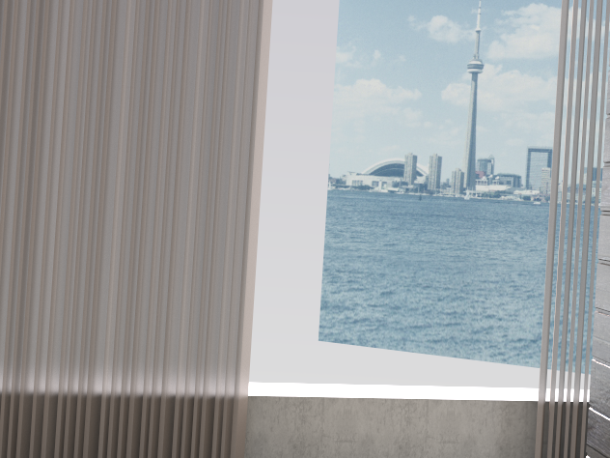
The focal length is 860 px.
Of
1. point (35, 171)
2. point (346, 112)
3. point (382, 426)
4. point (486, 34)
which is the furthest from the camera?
point (346, 112)

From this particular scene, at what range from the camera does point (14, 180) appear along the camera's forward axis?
8.16 ft

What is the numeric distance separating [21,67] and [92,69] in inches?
7.7

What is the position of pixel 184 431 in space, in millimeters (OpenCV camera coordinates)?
(-347, 587, 2551)

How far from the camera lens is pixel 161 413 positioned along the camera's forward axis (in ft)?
8.34

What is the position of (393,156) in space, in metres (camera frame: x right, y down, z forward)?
(3.41, -2.82, 32.83)

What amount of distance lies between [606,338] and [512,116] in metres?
30.0

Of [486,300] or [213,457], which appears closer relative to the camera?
[213,457]

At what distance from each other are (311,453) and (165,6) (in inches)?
55.9

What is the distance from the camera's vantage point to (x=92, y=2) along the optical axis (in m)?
2.48

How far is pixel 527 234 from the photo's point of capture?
30.8 metres

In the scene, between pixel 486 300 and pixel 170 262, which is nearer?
pixel 170 262

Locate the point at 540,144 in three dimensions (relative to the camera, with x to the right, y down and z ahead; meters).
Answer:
(8.59, -3.07, 30.57)

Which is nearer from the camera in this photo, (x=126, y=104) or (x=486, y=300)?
(x=126, y=104)

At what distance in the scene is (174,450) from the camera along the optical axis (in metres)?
2.55

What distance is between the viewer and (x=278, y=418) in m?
2.66

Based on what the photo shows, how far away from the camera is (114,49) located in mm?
2477

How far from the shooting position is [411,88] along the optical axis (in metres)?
32.5

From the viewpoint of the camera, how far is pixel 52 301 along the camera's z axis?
249 cm

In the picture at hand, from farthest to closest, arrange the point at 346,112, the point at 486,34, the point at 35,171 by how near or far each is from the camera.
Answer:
the point at 346,112 > the point at 486,34 > the point at 35,171

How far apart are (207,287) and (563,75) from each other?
1286 mm

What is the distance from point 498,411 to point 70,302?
1362 mm

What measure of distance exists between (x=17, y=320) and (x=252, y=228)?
0.70 m
